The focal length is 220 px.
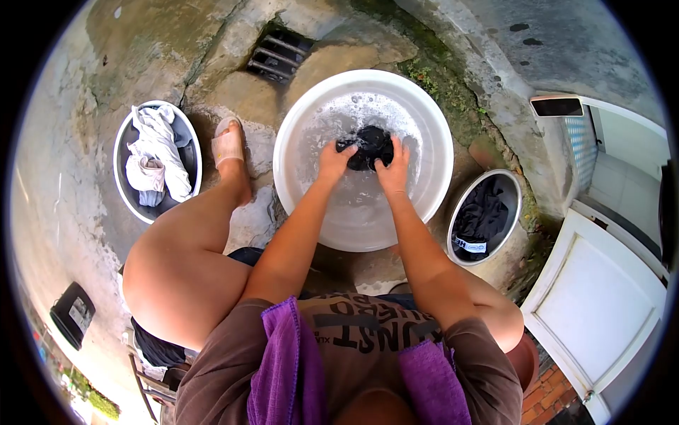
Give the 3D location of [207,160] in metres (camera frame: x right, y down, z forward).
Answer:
(-0.401, -0.158, 0.535)

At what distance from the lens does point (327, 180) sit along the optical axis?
420mm

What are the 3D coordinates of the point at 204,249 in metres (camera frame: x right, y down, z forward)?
(-0.179, 0.044, 0.235)

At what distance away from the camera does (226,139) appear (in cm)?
49.4

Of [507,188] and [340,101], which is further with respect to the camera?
[507,188]

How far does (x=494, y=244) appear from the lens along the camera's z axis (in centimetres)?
73.9

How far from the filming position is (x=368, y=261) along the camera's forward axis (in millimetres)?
756

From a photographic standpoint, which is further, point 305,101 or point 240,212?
point 240,212

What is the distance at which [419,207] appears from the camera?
544 millimetres

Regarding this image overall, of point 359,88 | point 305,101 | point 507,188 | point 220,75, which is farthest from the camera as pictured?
point 507,188

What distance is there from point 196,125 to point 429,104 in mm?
623

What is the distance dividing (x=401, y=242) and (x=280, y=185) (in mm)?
266

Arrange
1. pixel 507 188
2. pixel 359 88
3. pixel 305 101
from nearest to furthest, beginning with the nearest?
pixel 305 101 < pixel 359 88 < pixel 507 188

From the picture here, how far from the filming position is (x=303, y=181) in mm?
486

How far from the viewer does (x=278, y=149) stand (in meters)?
0.391

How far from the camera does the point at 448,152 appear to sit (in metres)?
0.447

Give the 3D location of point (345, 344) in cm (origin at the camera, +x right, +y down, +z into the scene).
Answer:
(0.1, 13.4, 19.8)

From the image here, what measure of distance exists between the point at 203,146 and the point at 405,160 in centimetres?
56.1

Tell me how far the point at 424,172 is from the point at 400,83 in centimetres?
24.2

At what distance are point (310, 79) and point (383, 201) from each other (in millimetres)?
389

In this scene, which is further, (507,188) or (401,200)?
(507,188)

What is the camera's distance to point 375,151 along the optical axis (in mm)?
495

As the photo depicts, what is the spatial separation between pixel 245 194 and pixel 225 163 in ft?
0.333
